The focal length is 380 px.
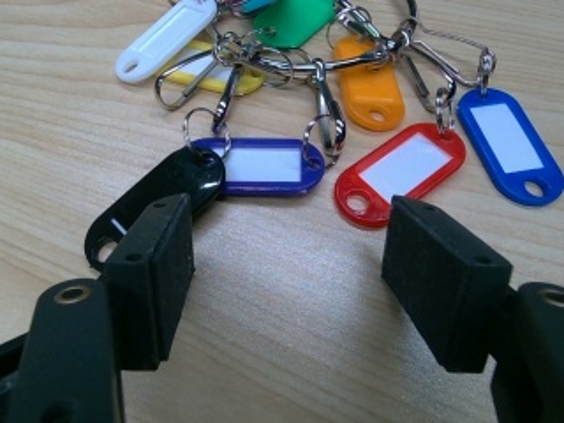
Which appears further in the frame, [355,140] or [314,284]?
[355,140]

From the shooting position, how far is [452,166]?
12.7cm

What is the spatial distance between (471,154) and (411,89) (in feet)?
0.112

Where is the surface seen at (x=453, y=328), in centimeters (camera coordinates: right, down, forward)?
(3.1, 2.1, 7.1)

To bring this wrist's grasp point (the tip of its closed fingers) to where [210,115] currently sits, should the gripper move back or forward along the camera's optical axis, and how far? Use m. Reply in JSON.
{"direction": "forward", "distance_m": 0.023}

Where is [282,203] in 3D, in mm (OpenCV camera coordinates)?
(0, -2, 119)

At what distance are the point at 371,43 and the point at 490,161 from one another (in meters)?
0.065

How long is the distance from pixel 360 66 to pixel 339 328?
0.093 meters

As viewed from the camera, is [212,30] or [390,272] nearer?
[390,272]

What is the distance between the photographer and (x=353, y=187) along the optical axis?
12.1 cm

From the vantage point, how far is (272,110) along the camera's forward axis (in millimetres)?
139

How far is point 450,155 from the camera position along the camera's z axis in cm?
12.9

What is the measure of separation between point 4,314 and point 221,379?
0.062 meters

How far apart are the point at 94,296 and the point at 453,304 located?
0.062 meters

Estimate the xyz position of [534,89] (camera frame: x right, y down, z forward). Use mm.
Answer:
(96, -47, 151)

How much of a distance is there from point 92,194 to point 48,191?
0.047 ft

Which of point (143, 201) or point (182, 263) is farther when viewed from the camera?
point (143, 201)

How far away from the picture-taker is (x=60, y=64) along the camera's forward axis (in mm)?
145

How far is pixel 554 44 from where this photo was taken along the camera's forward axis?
0.540 ft

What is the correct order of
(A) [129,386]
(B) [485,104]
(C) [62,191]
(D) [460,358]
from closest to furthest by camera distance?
(D) [460,358], (A) [129,386], (C) [62,191], (B) [485,104]

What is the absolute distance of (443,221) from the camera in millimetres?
83

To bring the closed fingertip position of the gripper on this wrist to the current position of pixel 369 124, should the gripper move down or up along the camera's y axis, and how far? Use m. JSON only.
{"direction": "up", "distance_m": 0.037}

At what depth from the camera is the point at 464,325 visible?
7.0 centimetres

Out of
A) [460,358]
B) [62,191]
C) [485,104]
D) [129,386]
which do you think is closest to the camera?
[460,358]

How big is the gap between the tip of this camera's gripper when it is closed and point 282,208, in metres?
0.009

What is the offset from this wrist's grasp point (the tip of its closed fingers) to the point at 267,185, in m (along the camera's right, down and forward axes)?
(-0.006, -0.014, 0.004)

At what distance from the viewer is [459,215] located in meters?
0.122
